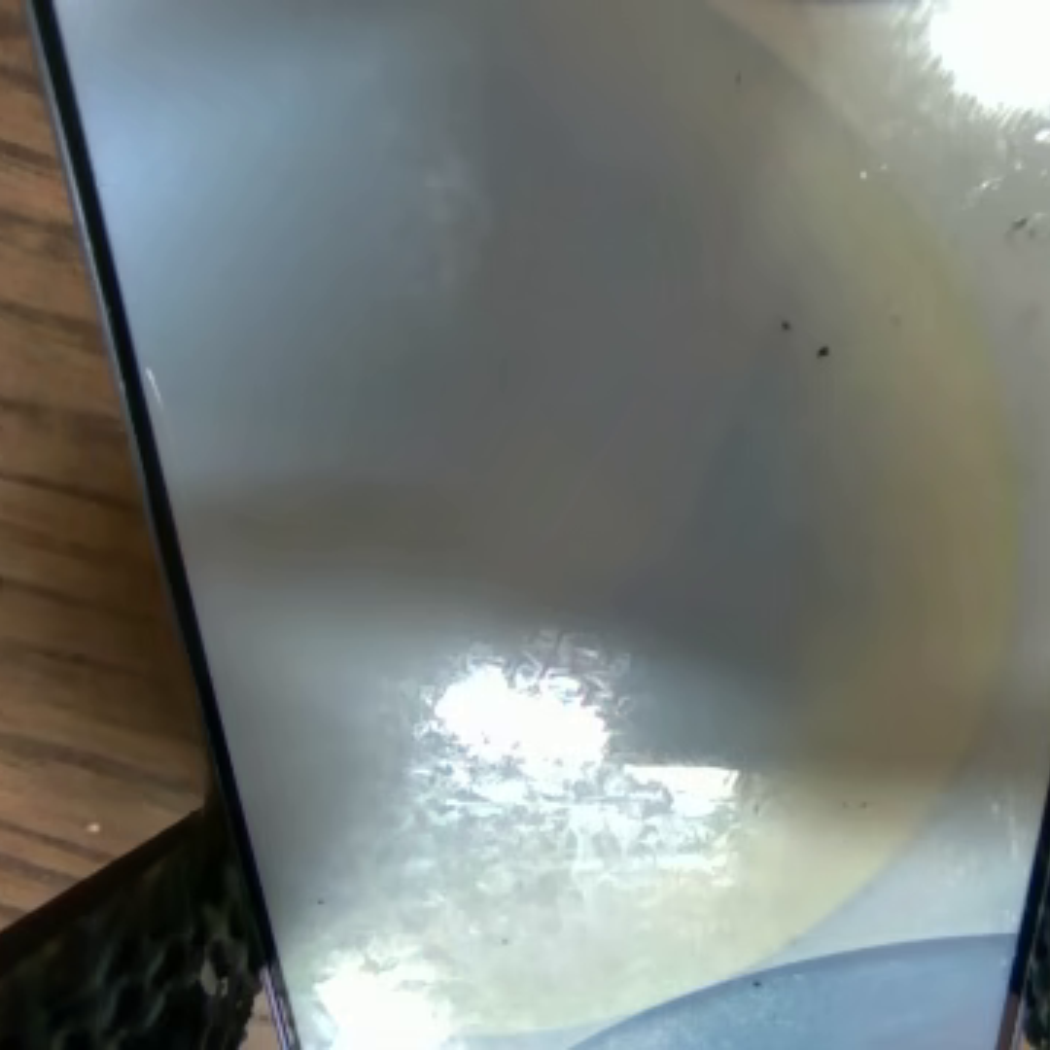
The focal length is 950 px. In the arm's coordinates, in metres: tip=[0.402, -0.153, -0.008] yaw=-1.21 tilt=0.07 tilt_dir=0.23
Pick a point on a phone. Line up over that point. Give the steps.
Phone: pixel (640, 301)
Spot straight below the gripper: (649, 861)
Gap right in the picture ≈ -0.002 m
Gap up in the picture ≈ 0.057 m
Picture right, in the arm's axes = (cos(yaw), sin(yaw)) = (cos(-1.21), sin(-1.21)) = (0.353, -0.936)
Picture up, in the arm's axes = (-sin(yaw), cos(yaw)) = (0.936, 0.353)
Move = gap right * picture right + gap up * picture up = -0.002 * (0.353, -0.936) + 0.057 * (0.936, 0.353) = (0.053, 0.022) m
New position = tip + move = (0.402, -0.153) + (0.053, 0.022) = (0.455, -0.131) m
Length of the move = sqrt(0.053^2 + 0.022^2) = 0.057 m
Lined up before moving (within 0.02 m)? 0.057 >= 0.02, so no
